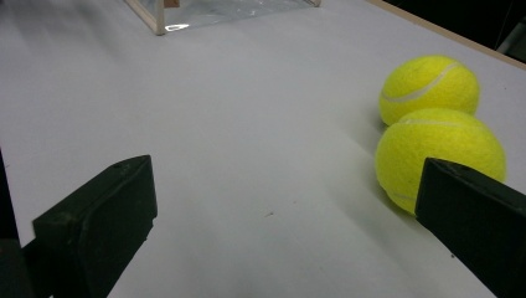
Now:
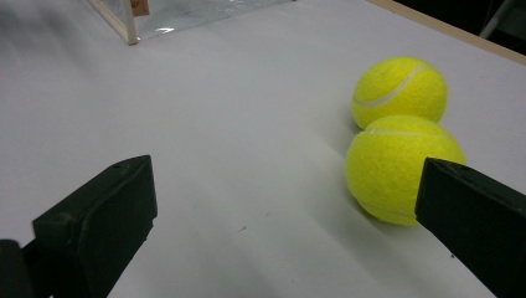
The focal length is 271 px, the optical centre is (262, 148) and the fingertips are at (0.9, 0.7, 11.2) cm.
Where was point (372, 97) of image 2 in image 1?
[404, 92]
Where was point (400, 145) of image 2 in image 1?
[439, 134]
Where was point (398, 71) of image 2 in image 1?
[432, 67]
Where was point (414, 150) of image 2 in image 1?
[455, 139]
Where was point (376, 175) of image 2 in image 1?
[413, 164]
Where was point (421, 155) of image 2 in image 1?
[461, 144]
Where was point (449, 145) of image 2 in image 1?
[490, 137]
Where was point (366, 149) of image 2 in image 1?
[402, 138]
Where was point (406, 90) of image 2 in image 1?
[439, 86]
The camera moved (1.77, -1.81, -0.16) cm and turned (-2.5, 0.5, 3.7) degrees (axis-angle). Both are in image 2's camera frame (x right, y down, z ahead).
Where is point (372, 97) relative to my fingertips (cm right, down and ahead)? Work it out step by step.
Same point in image 1: (404, 92)
Lens distortion: small
Without the rotation = (404, 92) rotated by (2.5, -0.5, -3.7) degrees = (398, 71)
Disparity in x = 398 − 372 = 26 px
Pixels from centre = 398 − 262 = 136 px
Depth = (focal length × move right − pixels from centre × move ahead) / disparity = (271 × 1.77 − 136 × (-0.16)) / 26 = (479.67 − (-21.76)) / 26 = 501.43 / 26 = 19.3 cm
Right of the camera = (x − centre x) × depth / focal length = (372 − 262) × 19.3 / 271 = 7.8 cm
Down from the camera = (y − centre y) × depth / focal length = (97 − 148) × 19.3 / 271 = -3.6 cm
Offset = (right, down, depth) − fingertips = (7.8, -3.6, 19.3) − (0.9, 0.7, 11.2) = (6.9, -4.3, 8.1) cm
Between the fingers? no
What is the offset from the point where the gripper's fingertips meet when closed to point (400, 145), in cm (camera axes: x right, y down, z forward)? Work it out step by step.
Same point in image 1: (439, 134)
Lens distortion: small
Without the rotation = (439, 134) rotated by (2.5, -0.5, -3.7) degrees = (435, 111)
Disparity in x = 435 − 400 = 35 px
Pixels from centre = 435 − 262 = 173 px
Depth = (focal length × move right − pixels from centre × move ahead) / disparity = (271 × 1.77 − 173 × (-0.16)) / 35 = (479.67 − (-27.68)) / 35 = 507.35 / 35 = 14.5 cm
Right of the camera = (x − centre x) × depth / focal length = (400 − 262) × 14.5 / 271 = 7.4 cm
Down from the camera = (y − centre y) × depth / focal length = (145 − 148) × 14.5 / 271 = -0.2 cm
Offset = (right, down, depth) − fingertips = (7.4, -0.2, 14.5) − (0.9, 0.7, 11.2) = (6.5, -0.9, 3.3) cm
Between the fingers? no
